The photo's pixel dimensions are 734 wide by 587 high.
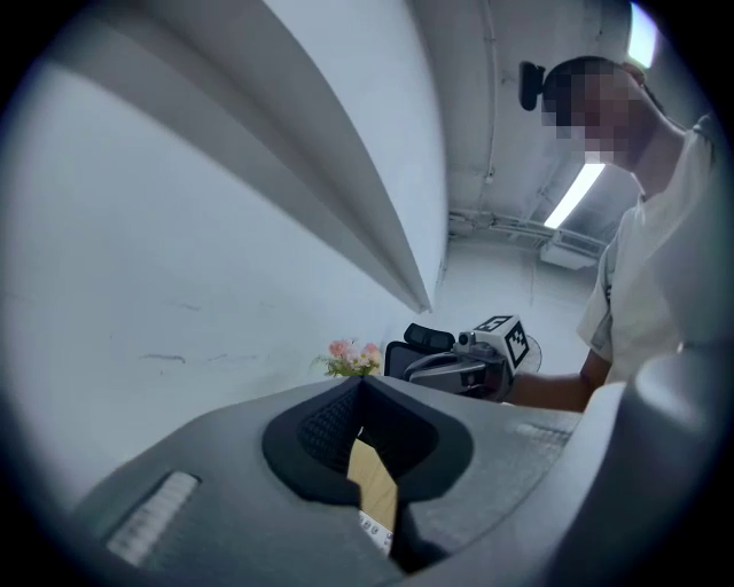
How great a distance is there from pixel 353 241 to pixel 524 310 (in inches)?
137.21

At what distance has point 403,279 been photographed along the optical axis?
1.341 metres

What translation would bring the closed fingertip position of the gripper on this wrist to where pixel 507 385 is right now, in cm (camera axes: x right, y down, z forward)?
(18.0, 7.2, 6.6)

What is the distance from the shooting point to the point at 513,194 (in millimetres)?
1790

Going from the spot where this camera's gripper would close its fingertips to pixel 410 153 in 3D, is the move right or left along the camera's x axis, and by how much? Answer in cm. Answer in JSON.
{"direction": "right", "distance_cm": 15.6}

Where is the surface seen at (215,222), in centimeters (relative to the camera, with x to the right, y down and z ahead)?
(-27.7, -12.6, 24.6)

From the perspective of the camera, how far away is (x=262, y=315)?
0.375 metres

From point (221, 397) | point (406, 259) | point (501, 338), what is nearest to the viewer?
point (501, 338)

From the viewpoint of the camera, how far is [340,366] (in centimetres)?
40.9

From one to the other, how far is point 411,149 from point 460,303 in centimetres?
295.9

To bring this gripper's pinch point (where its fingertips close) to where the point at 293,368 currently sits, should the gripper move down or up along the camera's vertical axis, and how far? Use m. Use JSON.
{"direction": "down", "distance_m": 0.184}

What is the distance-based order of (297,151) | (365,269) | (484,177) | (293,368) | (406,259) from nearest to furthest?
(297,151)
(293,368)
(365,269)
(406,259)
(484,177)

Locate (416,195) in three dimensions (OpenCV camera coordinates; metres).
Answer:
(0.224, -0.430, 0.698)

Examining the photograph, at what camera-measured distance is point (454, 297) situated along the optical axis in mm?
3006

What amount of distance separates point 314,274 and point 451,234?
3452 millimetres

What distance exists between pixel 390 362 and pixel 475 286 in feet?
8.637

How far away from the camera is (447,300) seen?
9.962 ft

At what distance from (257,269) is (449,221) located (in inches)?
129.47

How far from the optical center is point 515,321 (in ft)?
0.636

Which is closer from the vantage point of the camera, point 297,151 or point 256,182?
point 256,182

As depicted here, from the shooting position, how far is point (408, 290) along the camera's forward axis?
63.62 inches

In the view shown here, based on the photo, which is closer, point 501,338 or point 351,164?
point 501,338

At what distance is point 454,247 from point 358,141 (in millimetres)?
3497

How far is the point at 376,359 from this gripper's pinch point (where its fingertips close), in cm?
33.9

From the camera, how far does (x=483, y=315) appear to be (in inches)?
108.24

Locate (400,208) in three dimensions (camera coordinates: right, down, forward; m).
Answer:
(0.116, -0.284, 0.548)
